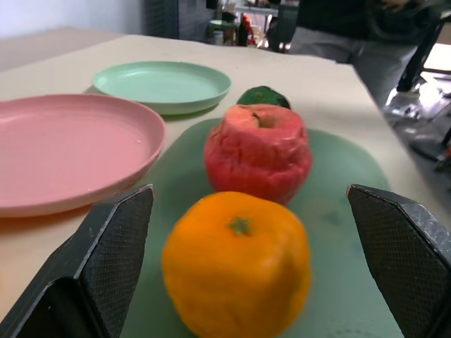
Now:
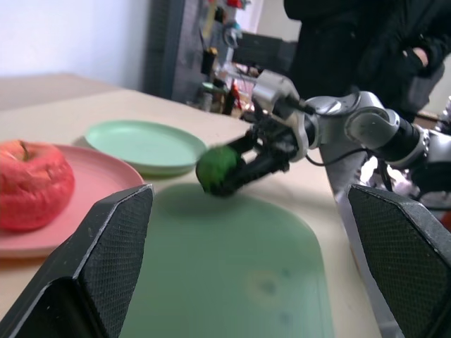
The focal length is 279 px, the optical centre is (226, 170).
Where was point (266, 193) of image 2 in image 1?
[307, 119]
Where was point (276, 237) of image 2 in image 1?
[328, 163]
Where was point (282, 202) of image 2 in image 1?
[326, 126]
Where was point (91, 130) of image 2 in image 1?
[99, 76]
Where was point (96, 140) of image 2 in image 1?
[106, 85]
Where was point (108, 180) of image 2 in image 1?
[126, 127]
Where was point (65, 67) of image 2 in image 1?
[61, 21]
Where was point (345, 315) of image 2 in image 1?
hidden
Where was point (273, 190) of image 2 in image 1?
[313, 115]
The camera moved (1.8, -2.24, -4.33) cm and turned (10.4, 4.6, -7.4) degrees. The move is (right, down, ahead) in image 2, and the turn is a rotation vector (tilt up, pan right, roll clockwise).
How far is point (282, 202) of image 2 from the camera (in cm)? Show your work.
Same point in image 1: (326, 126)
Lens distortion: small
With the camera's turn undone = (326, 126) rotated by (-10.4, -4.6, 7.4) degrees = (302, 189)
Shift in x = 302 - 282 = 20 px
Pixels from centre = 302 - 226 = 76 px
Depth = (focal length * move right - pixels from centre * move ahead) / shift = (279 * 1.8 - 76 * (-4.33)) / 20 = (502.2 - (-329.08)) / 20 = 831.28 / 20 = 41.6 cm
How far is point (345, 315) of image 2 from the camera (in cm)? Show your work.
Same point in image 1: hidden, so can't triangulate
Depth ≈ 24.2 cm
